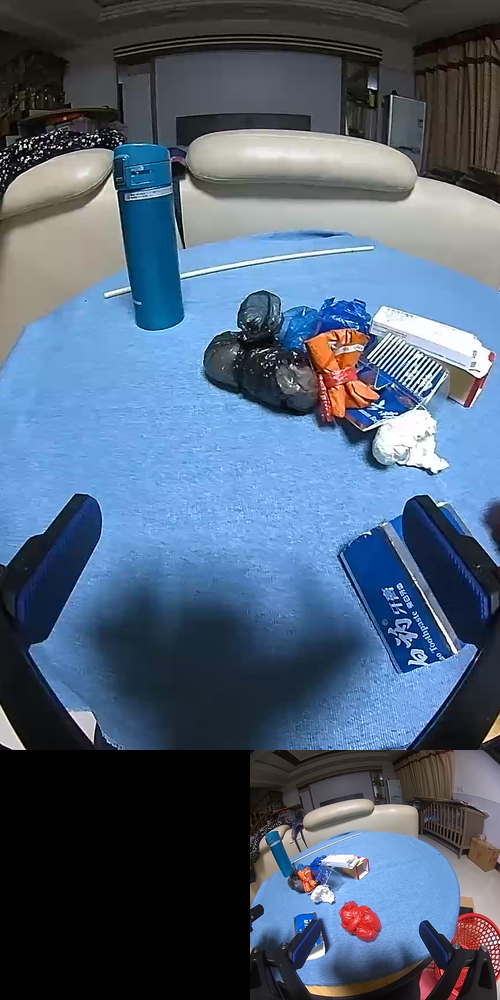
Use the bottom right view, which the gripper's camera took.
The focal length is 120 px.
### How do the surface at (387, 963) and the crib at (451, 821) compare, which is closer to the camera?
The surface at (387, 963).

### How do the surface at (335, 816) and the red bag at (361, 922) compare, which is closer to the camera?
The red bag at (361, 922).

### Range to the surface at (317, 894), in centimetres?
25.6 cm.

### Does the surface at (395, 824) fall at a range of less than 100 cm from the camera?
Yes.

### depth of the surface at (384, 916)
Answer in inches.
9.1 in.

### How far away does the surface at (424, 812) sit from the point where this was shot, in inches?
83.3 in.

